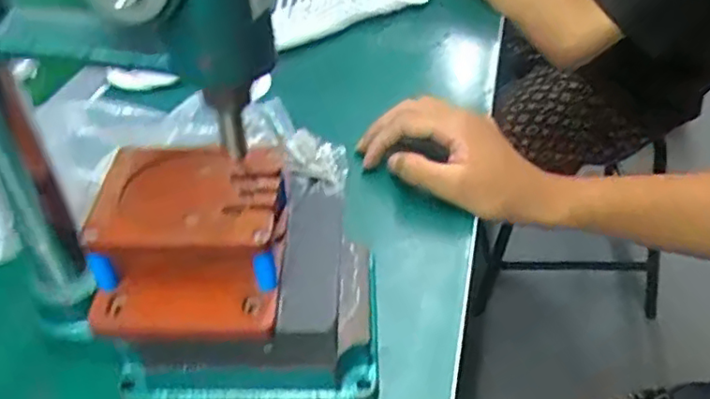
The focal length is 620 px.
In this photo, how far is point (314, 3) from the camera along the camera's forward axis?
24.29 inches

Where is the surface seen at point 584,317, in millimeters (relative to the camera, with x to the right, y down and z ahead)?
(465, 241, 1264)

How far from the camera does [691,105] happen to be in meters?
0.925

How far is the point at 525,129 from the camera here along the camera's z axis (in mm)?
877

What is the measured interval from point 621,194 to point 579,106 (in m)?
0.475

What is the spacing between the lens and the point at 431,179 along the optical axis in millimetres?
432

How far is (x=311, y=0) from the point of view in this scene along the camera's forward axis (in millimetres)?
619

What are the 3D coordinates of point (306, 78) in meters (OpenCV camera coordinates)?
(-0.046, -0.117, 0.598)

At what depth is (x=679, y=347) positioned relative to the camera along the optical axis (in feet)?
4.064

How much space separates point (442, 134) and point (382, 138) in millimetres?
45

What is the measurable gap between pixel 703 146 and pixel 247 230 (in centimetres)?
153.4

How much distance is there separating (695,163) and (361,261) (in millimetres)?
1407

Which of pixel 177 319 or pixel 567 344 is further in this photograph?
pixel 567 344

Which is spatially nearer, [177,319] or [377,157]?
[177,319]

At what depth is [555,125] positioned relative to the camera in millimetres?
881

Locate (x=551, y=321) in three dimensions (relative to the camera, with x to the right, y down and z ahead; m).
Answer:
(0.397, 0.247, 1.258)

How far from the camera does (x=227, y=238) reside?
0.275 meters

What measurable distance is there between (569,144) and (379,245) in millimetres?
567

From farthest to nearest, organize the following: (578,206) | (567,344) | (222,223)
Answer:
(567,344), (578,206), (222,223)

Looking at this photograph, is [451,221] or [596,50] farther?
[596,50]

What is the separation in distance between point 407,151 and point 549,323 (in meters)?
0.935

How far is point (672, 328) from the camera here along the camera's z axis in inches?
48.90

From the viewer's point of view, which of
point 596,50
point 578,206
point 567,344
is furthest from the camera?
point 567,344
